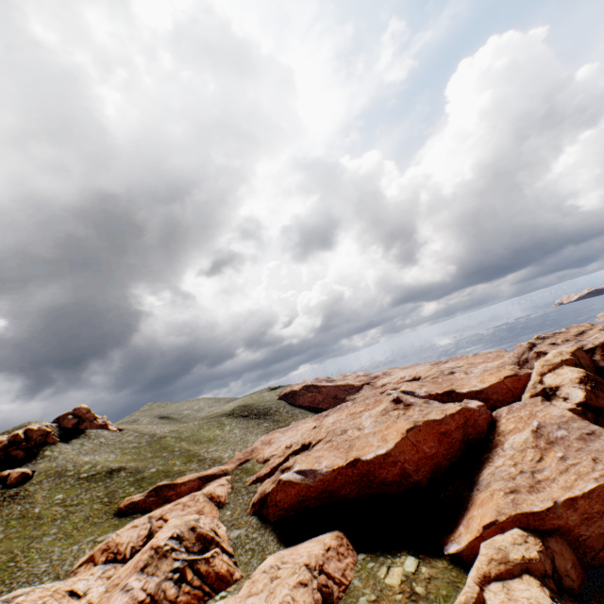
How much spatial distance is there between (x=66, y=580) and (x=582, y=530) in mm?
52341

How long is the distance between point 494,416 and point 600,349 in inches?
1128

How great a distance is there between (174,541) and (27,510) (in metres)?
35.0

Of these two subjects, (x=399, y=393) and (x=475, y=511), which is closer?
(x=475, y=511)

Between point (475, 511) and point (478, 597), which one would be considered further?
point (475, 511)

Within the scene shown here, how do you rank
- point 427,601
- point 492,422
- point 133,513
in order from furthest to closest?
point 492,422, point 133,513, point 427,601

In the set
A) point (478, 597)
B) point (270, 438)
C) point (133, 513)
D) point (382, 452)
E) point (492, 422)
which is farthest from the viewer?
point (270, 438)

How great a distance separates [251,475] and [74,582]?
26.3 meters

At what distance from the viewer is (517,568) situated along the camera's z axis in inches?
1037

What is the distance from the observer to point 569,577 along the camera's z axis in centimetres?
2664

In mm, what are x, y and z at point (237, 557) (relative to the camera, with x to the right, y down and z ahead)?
(-7907, 31224, 36938)

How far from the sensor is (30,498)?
5191 centimetres

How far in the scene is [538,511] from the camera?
29125 millimetres

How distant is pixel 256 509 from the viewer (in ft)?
147

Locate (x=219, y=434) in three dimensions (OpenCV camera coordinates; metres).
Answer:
(-20.32, 32.63, 74.31)

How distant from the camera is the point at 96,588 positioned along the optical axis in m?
32.1

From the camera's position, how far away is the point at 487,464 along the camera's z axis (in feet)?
139

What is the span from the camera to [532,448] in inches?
1542

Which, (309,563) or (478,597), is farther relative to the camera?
(309,563)

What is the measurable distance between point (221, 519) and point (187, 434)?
120ft

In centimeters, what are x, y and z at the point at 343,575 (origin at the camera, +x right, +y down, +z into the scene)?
(442, 2877, 3180)

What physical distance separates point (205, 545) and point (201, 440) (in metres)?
39.6

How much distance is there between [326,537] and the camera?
35.6 meters
